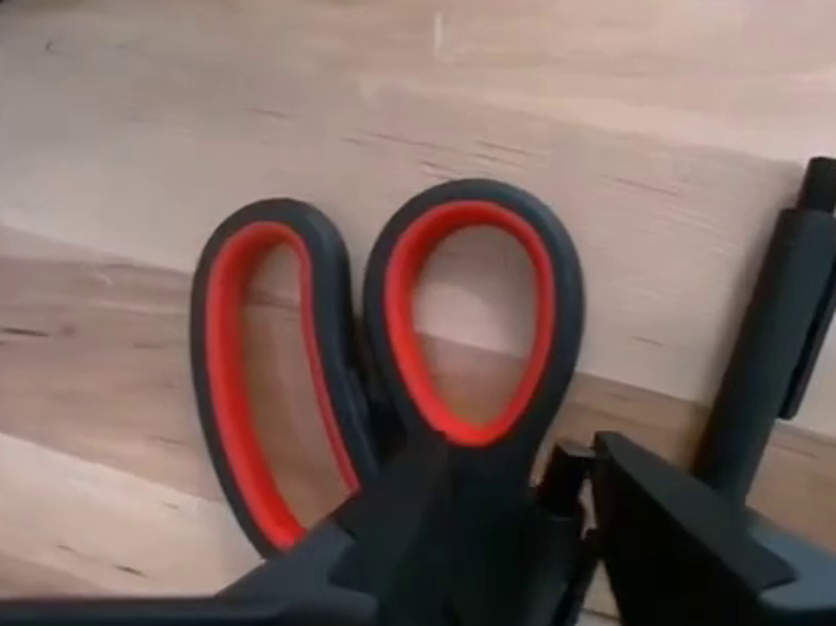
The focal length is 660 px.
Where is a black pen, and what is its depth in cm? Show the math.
Pixel: (774, 333)
Opposite edges: (745, 317), (821, 344)
Apparent span = sqrt((821 - 745)^2 + (344 - 317)^2) = 81 px
True span ≈ 1.3 cm
Depth = focal length * true span / apparent span = 660 * 1.3 / 81 = 10.6 cm
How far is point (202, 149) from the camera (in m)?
0.13
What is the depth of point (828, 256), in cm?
10.6
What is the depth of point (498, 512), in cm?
10.8
